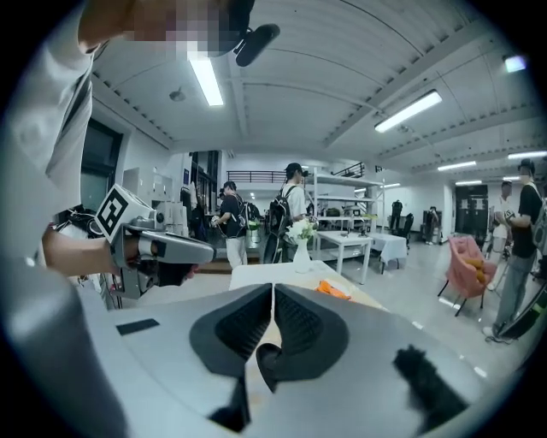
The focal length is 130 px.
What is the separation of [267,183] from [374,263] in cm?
414.0

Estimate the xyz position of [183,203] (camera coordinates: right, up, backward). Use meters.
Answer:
(-2.210, 0.407, -2.708)

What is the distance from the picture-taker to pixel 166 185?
6.501 feet

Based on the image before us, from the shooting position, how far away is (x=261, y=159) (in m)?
4.60

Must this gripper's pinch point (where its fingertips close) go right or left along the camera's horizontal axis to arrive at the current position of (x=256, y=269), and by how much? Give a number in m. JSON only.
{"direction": "left", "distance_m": 0.109}

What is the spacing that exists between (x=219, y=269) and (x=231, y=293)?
2.43m

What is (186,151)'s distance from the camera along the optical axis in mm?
2536

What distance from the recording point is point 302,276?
0.68 meters

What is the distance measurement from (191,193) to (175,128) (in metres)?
1.61

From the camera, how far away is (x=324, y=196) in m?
2.44

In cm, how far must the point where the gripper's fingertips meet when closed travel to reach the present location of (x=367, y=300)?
57.5

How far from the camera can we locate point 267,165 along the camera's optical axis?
15.277ft

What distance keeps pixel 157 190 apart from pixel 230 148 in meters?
1.77

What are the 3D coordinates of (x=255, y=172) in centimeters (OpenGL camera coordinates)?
(-71.3, 178.8, -462.8)

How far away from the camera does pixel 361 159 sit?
119.84 inches

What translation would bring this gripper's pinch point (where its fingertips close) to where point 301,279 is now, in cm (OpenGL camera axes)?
(15.0, -27.0, -54.9)

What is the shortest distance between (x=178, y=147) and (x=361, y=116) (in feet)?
12.78

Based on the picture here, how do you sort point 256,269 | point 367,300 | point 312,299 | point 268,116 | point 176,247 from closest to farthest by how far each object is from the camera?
point 312,299 → point 176,247 → point 367,300 → point 256,269 → point 268,116

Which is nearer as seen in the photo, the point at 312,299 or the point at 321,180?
the point at 312,299

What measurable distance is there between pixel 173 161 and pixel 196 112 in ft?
5.29

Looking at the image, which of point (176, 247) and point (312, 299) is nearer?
point (312, 299)

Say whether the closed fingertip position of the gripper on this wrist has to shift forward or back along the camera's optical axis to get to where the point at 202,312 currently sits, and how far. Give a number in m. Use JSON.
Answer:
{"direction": "back", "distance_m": 0.055}

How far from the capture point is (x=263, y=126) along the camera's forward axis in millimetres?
2307

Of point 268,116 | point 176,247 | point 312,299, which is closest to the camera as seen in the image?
point 312,299

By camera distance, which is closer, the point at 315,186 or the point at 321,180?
the point at 315,186

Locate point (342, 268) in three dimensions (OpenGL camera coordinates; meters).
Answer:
(1.392, -0.997, -2.396)

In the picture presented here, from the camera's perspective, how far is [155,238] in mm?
129
